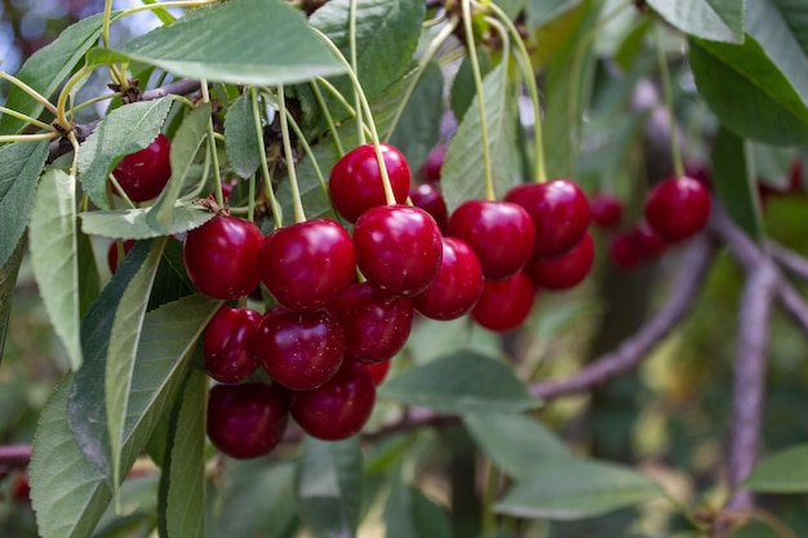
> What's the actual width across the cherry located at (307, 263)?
0.8 in.
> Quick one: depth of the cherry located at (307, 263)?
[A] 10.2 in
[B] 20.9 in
A
